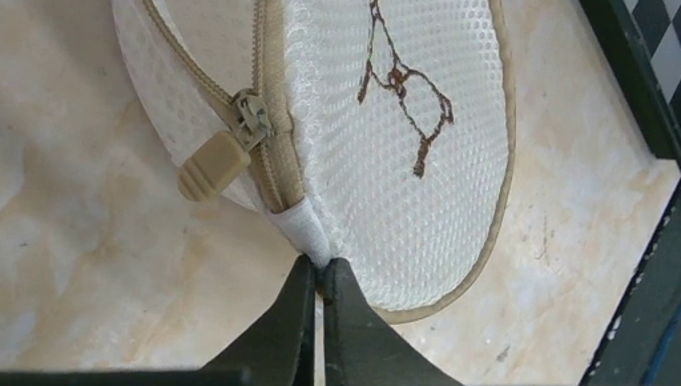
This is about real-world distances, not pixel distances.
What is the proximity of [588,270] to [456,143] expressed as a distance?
7.73 inches

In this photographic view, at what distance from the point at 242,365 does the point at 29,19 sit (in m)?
0.136

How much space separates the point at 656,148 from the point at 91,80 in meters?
0.355

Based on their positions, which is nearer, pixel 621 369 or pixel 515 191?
pixel 515 191

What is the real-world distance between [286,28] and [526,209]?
224mm

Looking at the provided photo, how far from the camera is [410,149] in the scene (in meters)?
0.186

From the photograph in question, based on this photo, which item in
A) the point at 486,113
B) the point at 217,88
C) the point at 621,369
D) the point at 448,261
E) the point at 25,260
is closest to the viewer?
the point at 217,88

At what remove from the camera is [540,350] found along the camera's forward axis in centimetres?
33.0

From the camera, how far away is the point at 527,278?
0.318 m

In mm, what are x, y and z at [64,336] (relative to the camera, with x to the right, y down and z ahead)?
(-85, 44, 174)

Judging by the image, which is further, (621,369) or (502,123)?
(621,369)

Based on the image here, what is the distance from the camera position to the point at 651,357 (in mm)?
408

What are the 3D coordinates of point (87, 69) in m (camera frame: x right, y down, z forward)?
(-0.078, -0.038, 0.174)

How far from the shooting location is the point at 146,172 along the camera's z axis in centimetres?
18.7

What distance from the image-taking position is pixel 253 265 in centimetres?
21.4

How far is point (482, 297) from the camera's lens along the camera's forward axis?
29.5cm

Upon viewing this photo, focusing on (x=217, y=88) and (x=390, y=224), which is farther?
(x=390, y=224)

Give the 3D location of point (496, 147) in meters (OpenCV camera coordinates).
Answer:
(0.062, -0.018, 0.230)

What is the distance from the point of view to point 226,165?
0.120m

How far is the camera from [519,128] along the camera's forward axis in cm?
30.6

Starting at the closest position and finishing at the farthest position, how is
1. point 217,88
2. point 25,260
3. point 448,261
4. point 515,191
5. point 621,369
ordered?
1. point 217,88
2. point 25,260
3. point 448,261
4. point 515,191
5. point 621,369

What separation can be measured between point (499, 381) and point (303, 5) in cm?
24.5

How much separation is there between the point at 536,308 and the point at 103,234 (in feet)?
0.793
